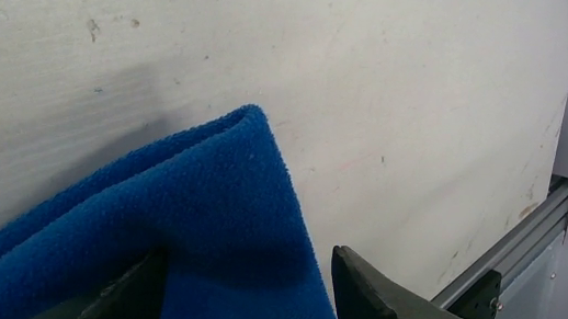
In this image, the blue cloth at (x=206, y=194) sits on the gripper's left.
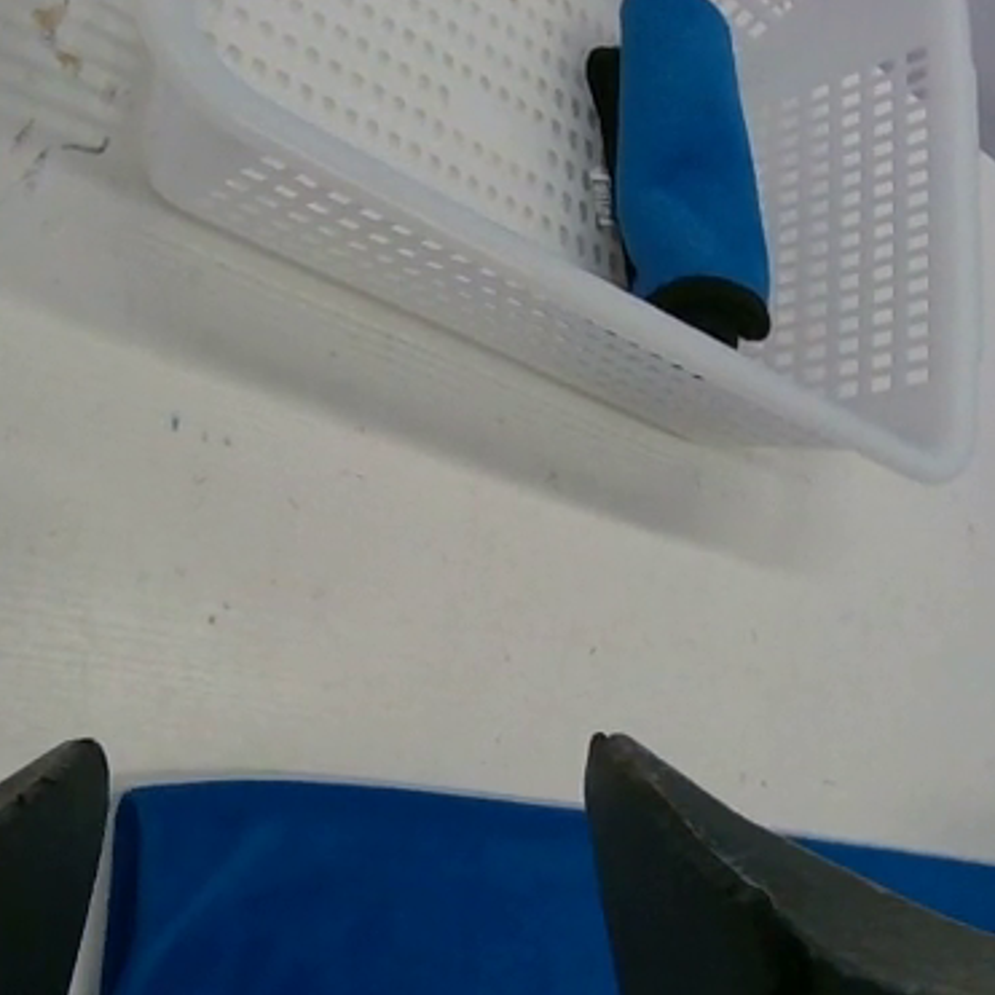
In this image, the blue cloth at (x=690, y=215) sits on the gripper's right.
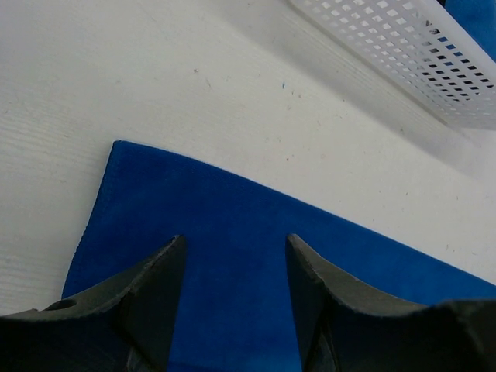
In this image, the blue cloth at (x=157, y=194) sits on the gripper's left.
